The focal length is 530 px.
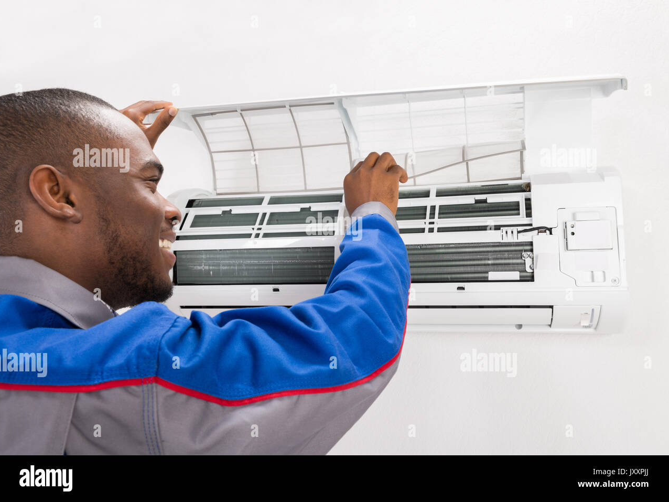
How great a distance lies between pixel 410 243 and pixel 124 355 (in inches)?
28.1

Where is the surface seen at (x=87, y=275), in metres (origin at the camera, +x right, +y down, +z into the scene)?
(-0.34, 0.03, 0.74)

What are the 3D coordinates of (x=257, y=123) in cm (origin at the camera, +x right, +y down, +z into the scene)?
(-19, -31, 129)

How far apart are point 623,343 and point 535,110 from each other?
2.15 ft

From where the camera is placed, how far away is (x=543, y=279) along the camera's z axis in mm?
1119

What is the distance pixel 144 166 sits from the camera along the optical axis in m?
0.81

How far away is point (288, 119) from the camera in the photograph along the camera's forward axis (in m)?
1.27

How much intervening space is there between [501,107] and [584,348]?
0.67 meters

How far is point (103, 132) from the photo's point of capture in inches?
31.0

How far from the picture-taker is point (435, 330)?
4.20ft

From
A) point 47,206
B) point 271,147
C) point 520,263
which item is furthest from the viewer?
point 271,147

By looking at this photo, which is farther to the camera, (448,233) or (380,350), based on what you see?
(448,233)

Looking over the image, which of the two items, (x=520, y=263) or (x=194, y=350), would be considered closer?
(x=194, y=350)

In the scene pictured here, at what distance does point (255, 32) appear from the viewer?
5.44 ft

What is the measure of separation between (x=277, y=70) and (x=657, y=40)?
1.04m

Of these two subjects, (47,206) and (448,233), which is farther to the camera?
(448,233)

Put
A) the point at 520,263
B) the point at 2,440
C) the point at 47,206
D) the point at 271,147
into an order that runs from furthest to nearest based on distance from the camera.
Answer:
the point at 271,147, the point at 520,263, the point at 47,206, the point at 2,440

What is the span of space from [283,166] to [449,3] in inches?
26.3

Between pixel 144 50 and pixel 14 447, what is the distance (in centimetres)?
150

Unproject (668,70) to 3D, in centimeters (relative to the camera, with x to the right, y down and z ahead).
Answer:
(86, -47, 138)

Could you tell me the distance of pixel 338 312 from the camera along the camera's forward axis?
685 millimetres

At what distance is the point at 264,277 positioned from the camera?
4.03 ft

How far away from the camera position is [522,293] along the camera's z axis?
1125 millimetres
